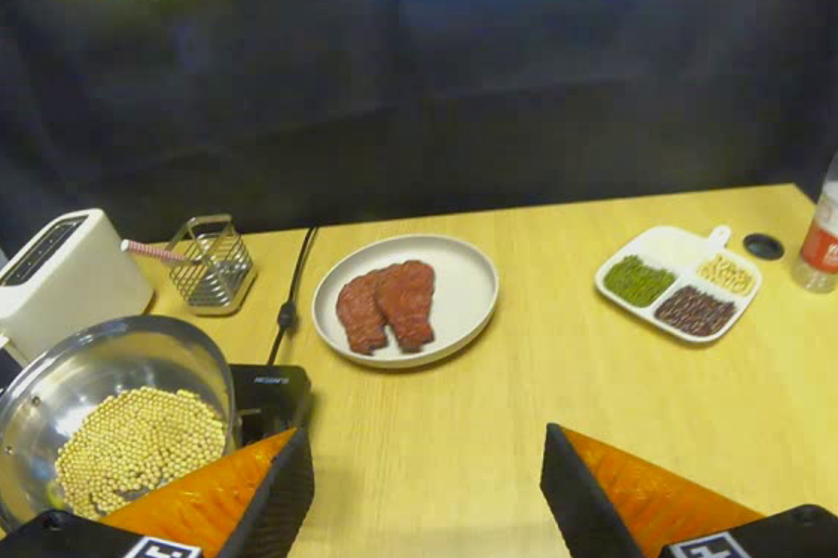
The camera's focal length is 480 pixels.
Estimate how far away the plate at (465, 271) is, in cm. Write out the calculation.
Actual size ≈ 21.5 cm
Opposite edges: (319, 334), (494, 268)
Apparent size = √((494 - 319)² + (334 - 268)²) = 187 px
Distance = focal length · actual size / apparent size = 480 · 21.5 / 187 = 55.2 cm
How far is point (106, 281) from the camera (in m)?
0.51
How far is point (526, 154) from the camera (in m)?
0.64
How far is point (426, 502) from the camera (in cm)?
32.9
